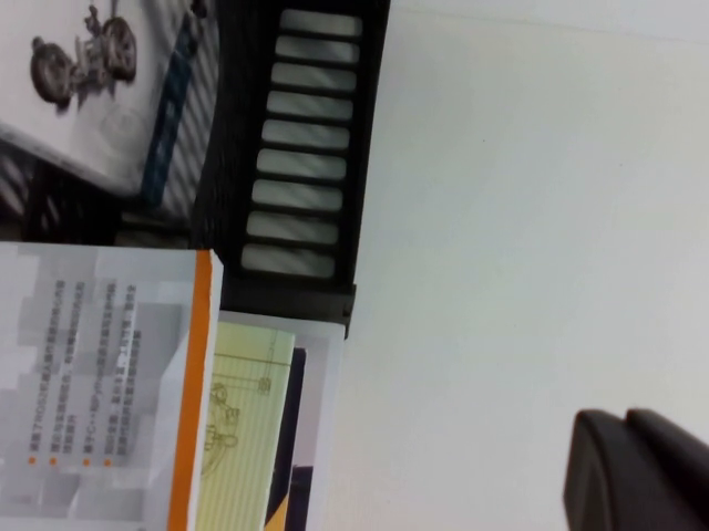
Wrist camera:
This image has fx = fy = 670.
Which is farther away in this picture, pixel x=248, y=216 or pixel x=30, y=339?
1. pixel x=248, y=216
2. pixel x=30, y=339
1
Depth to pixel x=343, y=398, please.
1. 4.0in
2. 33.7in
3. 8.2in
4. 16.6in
4
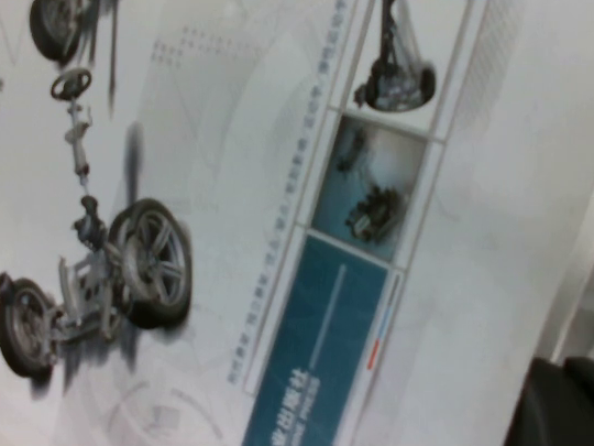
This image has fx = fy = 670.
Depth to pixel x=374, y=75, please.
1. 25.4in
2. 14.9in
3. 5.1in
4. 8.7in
3
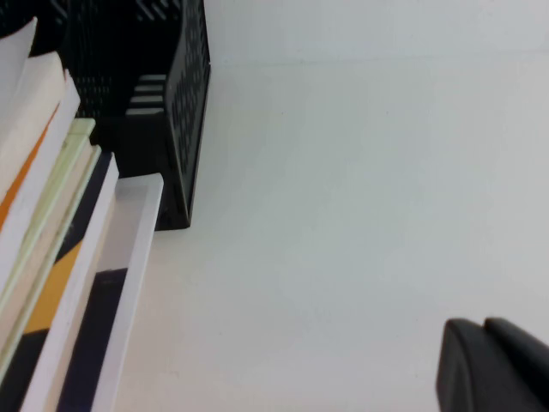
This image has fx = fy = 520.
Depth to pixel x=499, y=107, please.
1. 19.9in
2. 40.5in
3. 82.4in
1
